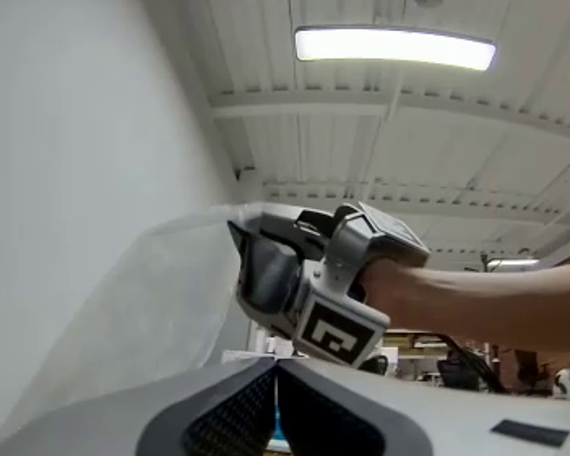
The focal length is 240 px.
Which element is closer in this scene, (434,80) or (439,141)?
(434,80)

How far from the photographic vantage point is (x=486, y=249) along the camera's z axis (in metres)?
3.627

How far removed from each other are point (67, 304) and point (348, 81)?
2126mm

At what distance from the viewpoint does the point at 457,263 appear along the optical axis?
12.508 ft

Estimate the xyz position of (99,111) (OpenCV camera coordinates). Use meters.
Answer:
(-0.732, -0.478, 0.775)

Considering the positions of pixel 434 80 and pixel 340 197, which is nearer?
pixel 434 80

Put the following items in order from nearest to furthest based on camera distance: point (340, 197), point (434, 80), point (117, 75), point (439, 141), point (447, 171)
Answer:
point (117, 75) → point (434, 80) → point (439, 141) → point (447, 171) → point (340, 197)

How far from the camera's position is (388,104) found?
1.623 m

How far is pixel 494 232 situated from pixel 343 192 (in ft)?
8.784

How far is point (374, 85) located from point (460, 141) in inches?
41.86

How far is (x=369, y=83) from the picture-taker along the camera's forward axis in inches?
65.77

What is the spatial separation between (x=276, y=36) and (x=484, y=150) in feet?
7.103

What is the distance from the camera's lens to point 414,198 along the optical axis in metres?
2.848

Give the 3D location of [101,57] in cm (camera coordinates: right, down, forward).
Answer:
(-73.1, -70.6, 72.5)

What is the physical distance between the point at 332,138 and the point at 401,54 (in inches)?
43.80

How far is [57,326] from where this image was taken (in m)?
0.608

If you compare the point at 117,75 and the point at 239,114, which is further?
the point at 239,114

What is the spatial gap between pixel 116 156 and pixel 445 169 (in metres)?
2.849

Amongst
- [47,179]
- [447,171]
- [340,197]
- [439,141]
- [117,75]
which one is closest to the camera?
[47,179]

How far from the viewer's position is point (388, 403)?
6.3 cm

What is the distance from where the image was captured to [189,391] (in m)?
0.068

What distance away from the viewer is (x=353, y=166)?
249.3 cm

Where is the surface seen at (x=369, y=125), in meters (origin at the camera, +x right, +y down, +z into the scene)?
(0.743, -0.897, 2.018)
